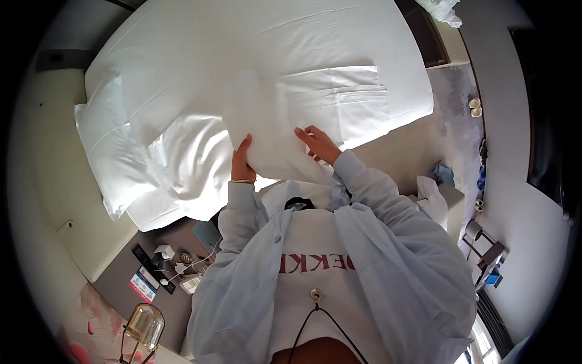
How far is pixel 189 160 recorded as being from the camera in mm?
730

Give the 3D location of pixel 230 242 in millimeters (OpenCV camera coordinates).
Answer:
(-134, 139, 372)

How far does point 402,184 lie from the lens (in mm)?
1342

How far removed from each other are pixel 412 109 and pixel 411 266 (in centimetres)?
80.0

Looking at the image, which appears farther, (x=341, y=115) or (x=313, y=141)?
(x=341, y=115)

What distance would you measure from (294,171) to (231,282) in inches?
10.75

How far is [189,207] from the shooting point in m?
0.801

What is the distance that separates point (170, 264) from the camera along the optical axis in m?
0.994

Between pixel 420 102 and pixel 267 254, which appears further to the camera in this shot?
pixel 420 102

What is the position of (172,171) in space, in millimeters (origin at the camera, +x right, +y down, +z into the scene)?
(-565, -32, 744)

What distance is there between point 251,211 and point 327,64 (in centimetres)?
61.6

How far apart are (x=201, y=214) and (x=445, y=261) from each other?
0.914 m

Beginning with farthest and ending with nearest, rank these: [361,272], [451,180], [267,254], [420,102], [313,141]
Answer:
[451,180] > [420,102] > [313,141] > [267,254] > [361,272]

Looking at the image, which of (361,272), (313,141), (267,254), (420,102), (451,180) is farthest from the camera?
(451,180)

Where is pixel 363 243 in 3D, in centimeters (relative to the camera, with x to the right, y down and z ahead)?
(9.0, 8.2, 21.4)

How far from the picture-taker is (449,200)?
951 millimetres

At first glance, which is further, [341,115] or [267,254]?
[341,115]

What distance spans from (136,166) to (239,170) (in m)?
0.647

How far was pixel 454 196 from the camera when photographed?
97.7 cm

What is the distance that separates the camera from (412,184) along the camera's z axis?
135.9 centimetres

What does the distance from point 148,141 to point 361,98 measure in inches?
38.56

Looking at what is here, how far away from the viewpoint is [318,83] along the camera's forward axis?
0.645m

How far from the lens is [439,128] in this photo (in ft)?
4.100
